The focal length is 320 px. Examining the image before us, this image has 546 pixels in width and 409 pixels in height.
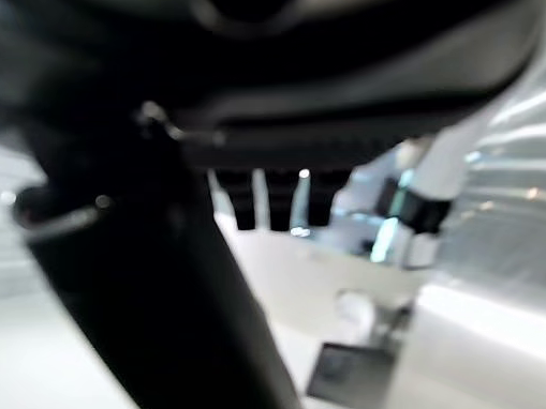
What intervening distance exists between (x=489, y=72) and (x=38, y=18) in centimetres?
7.1

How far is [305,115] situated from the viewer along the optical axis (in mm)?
62

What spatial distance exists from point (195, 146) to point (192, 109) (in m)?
0.013

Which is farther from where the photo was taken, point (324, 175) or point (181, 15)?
point (324, 175)

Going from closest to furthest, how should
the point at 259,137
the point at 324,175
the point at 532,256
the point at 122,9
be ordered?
the point at 122,9 < the point at 259,137 < the point at 324,175 < the point at 532,256

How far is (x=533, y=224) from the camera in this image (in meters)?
0.337

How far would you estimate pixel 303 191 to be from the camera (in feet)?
0.708

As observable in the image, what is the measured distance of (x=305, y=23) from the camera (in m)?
0.049

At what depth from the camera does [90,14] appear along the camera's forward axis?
0.046 m

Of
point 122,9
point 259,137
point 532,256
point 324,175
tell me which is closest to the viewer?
point 122,9

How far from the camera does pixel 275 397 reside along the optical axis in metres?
0.077

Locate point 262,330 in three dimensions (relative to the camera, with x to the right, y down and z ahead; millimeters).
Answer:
(-3, 33, 82)

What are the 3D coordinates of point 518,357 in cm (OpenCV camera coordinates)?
(24.2, 15.1, 30.2)

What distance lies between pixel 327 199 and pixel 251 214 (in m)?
0.043

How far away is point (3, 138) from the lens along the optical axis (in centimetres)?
6.0

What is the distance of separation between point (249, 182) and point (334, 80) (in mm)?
87

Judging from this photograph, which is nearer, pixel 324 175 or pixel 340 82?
pixel 340 82

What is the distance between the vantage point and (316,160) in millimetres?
77

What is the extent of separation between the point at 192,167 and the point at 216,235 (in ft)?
0.052

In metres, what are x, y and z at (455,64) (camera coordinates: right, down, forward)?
(0.031, -0.024, 0.056)

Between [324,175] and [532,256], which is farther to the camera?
[532,256]

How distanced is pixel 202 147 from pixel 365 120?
3.4 cm

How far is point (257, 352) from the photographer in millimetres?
78
